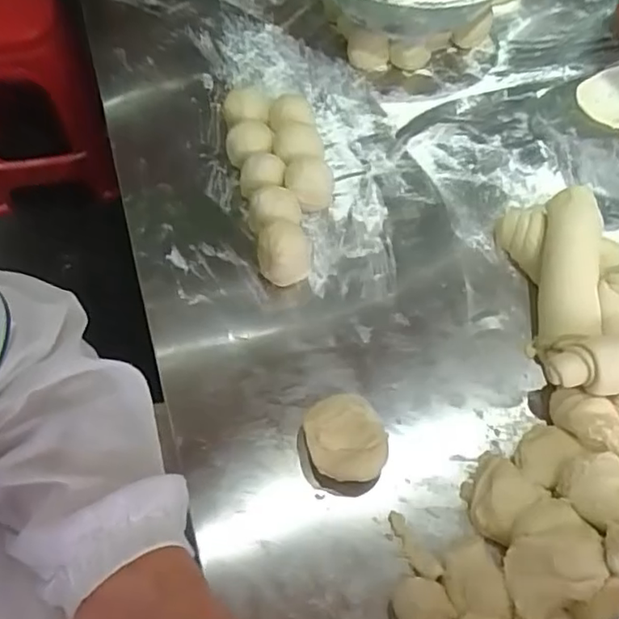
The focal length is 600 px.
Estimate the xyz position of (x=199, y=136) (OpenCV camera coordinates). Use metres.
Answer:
(-0.133, -0.208, 0.727)

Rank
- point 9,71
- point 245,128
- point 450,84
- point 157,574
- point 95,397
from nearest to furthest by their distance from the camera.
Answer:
point 157,574 → point 95,397 → point 245,128 → point 450,84 → point 9,71

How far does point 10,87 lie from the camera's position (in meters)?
1.551

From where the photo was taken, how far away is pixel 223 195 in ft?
2.214

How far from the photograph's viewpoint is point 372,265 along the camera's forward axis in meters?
0.624

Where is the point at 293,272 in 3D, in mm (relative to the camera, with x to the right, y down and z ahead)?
(-15, -36, 590)

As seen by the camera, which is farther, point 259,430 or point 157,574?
point 259,430

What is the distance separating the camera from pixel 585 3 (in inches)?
35.93

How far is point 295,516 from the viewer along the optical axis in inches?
19.07

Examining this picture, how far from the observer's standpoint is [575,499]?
44.3 cm

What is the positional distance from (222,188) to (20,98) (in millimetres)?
1175

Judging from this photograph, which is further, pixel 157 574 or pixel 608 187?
pixel 608 187

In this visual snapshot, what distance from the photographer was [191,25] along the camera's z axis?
85.6cm

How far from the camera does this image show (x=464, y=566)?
0.438 m

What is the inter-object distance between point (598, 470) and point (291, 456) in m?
0.238

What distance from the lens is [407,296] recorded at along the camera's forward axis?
1.959 feet

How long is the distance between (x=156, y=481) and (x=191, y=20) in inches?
29.56

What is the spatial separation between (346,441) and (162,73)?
0.567 m

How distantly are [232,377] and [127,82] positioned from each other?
492 millimetres

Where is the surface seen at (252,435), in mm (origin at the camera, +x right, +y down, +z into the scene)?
(-49, 108, 514)

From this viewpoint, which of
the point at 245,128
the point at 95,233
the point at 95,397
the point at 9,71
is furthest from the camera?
the point at 95,233

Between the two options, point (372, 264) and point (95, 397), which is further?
point (372, 264)

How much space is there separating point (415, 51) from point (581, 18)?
0.956ft
